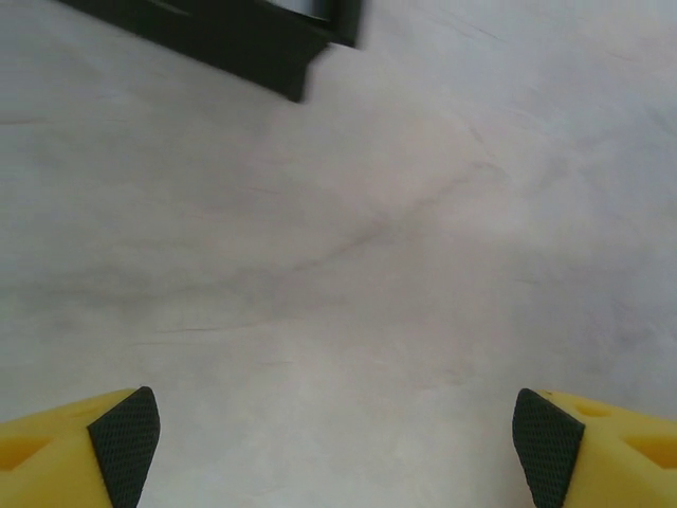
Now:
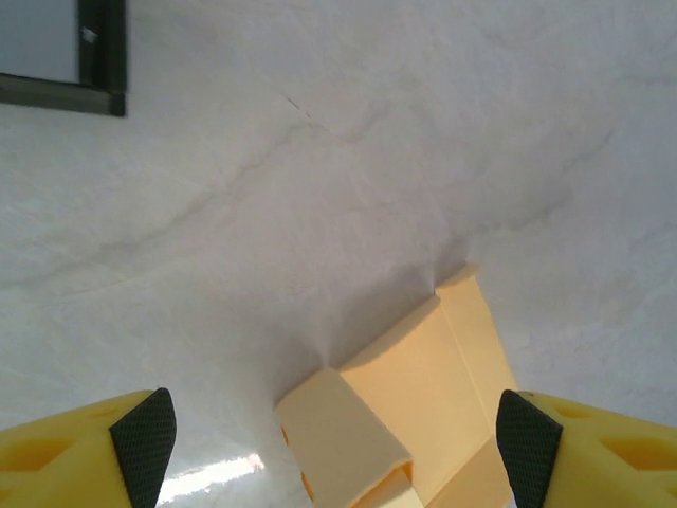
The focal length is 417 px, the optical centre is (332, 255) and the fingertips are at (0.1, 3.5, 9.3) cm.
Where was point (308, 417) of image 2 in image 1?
out of view
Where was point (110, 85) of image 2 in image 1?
[343, 25]
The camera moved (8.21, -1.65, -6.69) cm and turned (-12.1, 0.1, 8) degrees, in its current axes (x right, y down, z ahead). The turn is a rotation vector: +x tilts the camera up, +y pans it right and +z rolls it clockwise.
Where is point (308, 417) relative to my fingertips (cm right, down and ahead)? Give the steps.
Same point in image 1: out of view, so can't triangulate
Depth by eye ≈ 22.3 cm
Right of the camera = (x − centre x) × depth ÷ focal length = (308 − 332) × 22.3 ÷ 417 = -1.3 cm
Down from the camera = (y − centre y) × depth ÷ focal length = (417 − 255) × 22.3 ÷ 417 = 8.7 cm
Offset = (right, down, depth) − fingertips = (-1.3, 8.7, 22.3) − (0.1, 3.5, 9.3) = (-1.4, 5.2, 13.0) cm
Between the fingers? no
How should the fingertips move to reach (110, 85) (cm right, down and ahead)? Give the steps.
Same point in image 1: (343, 25)
Lens distortion: small
Without the rotation = (343, 25) rotated by (12.1, -0.1, -8) degrees = (300, -106)
Shift in y = -106 − 85 = -191 px
Pixels from centre = -106 − 255 = -361 px
Depth = (focal length × move down − pixels from centre × move ahead) ÷ shift = (417 × (-1.65) − (-361) × (-6.69)) ÷ (-191) = (-688.05 − 2415.09) ÷ (-191) = -3103.14 ÷ (-191) = 16.2 cm
Right of the camera = (x − centre x) × depth ÷ focal length = (110 − 332) × 16.2 ÷ 417 = -8.6 cm
Down from the camera = (y − centre y) × depth ÷ focal length = (85 − 255) × 16.2 ÷ 417 = -6.6 cm
Offset = (right, down, depth) − fingertips = (-8.6, -6.6, 16.2) − (0.1, 3.5, 9.3) = (-8.7, -10.1, 6.9) cm
Between the fingers? no
